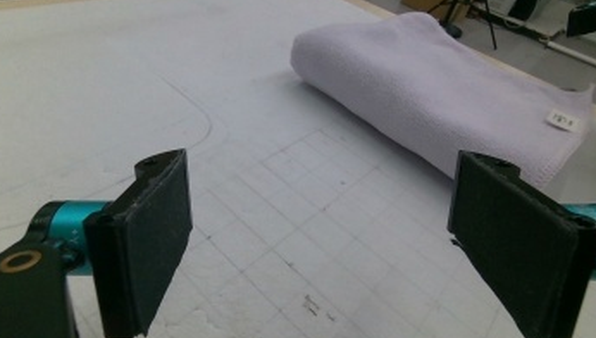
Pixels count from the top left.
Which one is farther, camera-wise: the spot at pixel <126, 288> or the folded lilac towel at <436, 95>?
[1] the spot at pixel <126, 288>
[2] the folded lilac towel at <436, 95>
[2] the folded lilac towel at <436, 95>

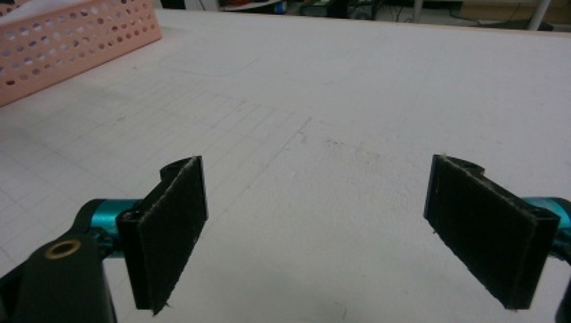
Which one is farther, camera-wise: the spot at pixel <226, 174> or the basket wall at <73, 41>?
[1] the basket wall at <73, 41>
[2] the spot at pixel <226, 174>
[1] the basket wall at <73, 41>

